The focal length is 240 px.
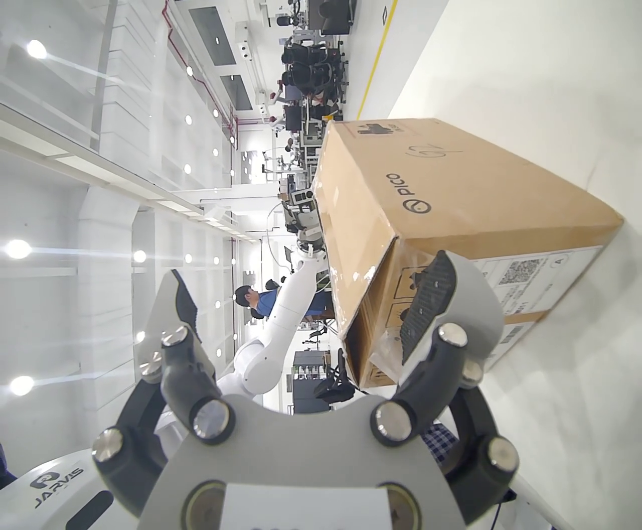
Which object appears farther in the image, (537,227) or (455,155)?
(455,155)

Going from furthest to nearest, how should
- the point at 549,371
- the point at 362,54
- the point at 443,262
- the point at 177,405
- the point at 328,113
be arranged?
the point at 328,113 > the point at 362,54 > the point at 549,371 > the point at 443,262 > the point at 177,405

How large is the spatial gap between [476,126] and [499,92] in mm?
44

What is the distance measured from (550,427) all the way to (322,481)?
0.947ft

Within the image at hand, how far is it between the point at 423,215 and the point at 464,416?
0.109 m

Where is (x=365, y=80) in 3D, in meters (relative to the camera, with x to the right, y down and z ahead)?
(0.663, -2.198, 2.898)

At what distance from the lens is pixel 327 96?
13.450 ft

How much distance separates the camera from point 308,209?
0.556 metres

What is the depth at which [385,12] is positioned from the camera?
204.1 centimetres

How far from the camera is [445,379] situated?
6.6 cm

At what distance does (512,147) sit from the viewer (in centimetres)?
22.5

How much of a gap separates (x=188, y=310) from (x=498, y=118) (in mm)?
333

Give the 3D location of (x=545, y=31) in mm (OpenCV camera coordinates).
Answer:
(195, -188, 169)

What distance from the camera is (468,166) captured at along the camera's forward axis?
20.3cm

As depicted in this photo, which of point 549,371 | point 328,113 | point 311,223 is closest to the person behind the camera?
point 549,371

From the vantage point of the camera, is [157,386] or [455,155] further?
[455,155]

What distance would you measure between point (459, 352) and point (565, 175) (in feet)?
0.702

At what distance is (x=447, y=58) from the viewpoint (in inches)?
12.14

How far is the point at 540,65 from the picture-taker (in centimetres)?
18.1

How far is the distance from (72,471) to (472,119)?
70.6 centimetres

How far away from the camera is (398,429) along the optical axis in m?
0.055

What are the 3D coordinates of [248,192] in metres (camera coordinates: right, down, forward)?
(-1.476, -1.438, 5.457)

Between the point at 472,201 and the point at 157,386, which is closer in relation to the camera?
the point at 157,386
